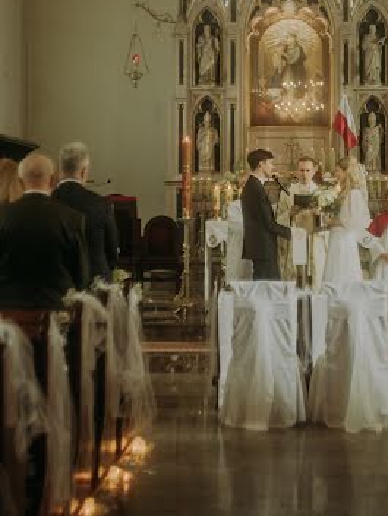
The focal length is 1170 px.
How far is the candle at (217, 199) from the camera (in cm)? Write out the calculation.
Edges: (217, 183), (216, 216)
Actual size ≈ 41.4 cm
Apparent size = √((217 - 216)² + (216 - 183)²) = 33 px
Depth = focal length × actual size / apparent size = 1170 × 41.4 / 33 = 1467.8 cm
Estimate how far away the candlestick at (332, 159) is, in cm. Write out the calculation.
Edges: (332, 147), (332, 174)
Actual size ≈ 38.0 cm
Apparent size = 174 - 147 = 27 px
Depth = focal length × actual size / apparent size = 1170 × 38.0 / 27 = 1646.7 cm
